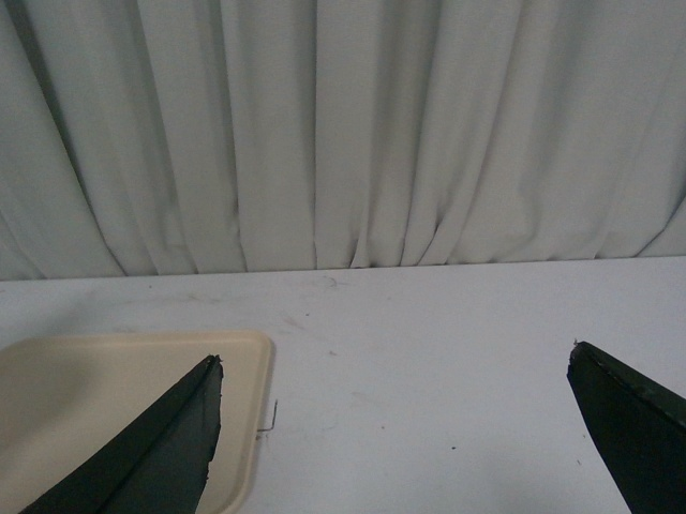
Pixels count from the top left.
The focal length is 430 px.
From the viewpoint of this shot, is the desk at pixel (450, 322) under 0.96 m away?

Yes.

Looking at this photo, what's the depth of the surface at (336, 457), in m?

~0.367 m.

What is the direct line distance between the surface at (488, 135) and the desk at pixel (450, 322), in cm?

~22.8 cm.

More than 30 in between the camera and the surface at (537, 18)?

No.

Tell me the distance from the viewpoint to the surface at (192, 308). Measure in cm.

~56.1 cm.

